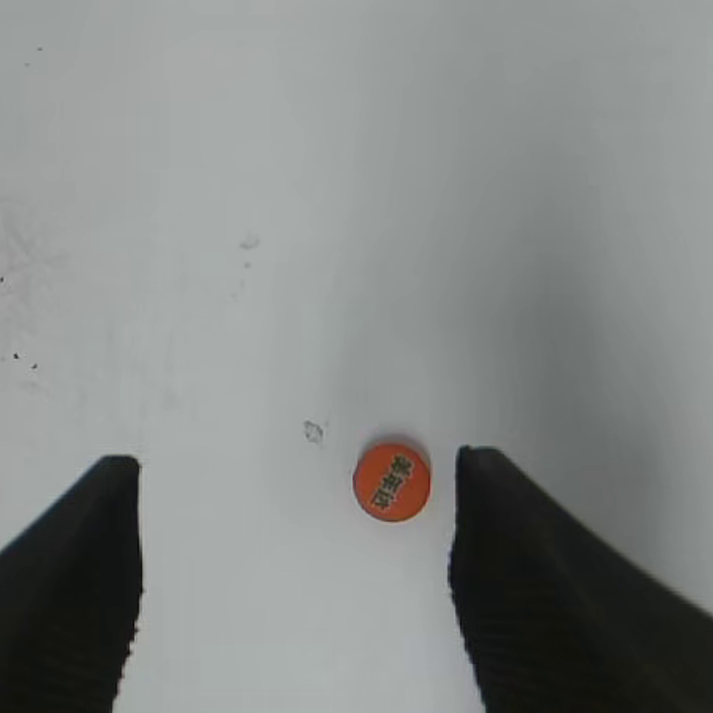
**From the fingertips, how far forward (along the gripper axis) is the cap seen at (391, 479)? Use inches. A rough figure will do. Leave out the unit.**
5

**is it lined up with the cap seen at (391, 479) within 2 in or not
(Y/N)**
N

